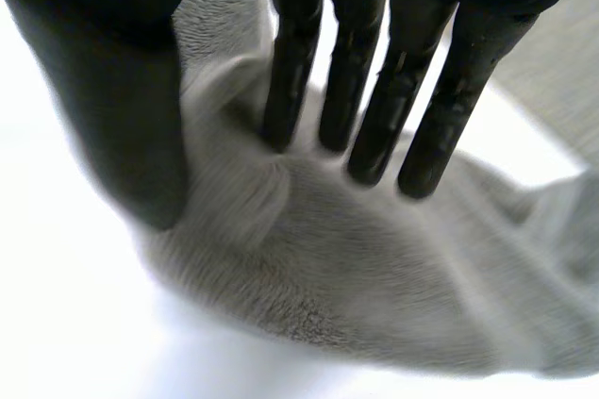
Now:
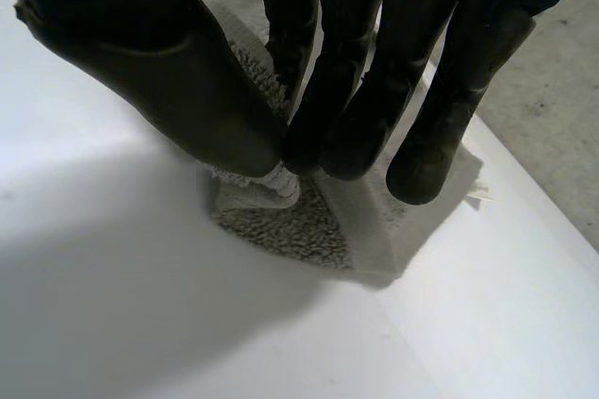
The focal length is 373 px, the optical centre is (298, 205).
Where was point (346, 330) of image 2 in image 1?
out of view
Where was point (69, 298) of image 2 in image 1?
out of view
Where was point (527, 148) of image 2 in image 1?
out of view
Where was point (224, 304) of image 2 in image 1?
out of view
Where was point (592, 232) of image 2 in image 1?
out of view
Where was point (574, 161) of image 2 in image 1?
out of view
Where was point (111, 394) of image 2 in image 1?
out of view
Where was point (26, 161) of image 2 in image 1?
out of view
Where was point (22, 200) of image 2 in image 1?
out of view
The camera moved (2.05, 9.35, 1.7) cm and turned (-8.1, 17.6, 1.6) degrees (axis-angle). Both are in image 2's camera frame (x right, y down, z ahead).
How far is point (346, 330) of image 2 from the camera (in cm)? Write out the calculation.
Same point in image 1: out of view, so can't triangulate
Estimated depth ≈ 16.2 cm
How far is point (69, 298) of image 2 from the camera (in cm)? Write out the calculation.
Same point in image 1: out of view, so can't triangulate
Estimated depth ≈ 11.1 cm
